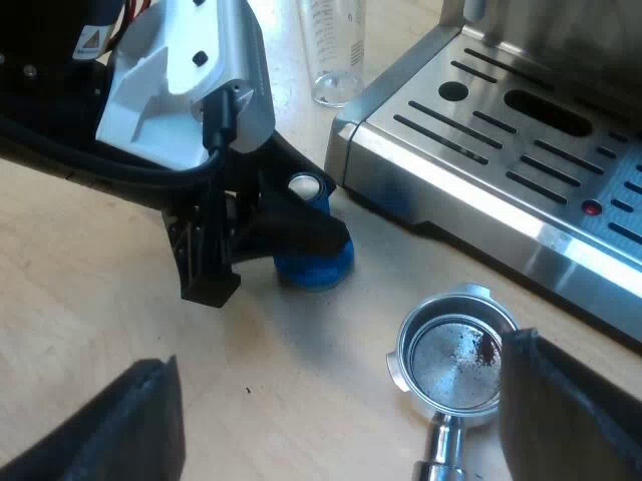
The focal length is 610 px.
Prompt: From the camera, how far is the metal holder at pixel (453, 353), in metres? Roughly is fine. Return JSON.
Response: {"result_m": 0.30}

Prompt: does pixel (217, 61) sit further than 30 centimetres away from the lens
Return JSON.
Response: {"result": false}

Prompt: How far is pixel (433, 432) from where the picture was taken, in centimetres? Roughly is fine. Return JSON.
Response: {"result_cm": 29}

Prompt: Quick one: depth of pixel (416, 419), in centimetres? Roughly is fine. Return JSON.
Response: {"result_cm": 33}

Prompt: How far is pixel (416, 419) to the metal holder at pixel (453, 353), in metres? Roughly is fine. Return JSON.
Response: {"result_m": 0.05}

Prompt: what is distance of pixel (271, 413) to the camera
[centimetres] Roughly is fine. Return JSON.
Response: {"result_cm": 34}

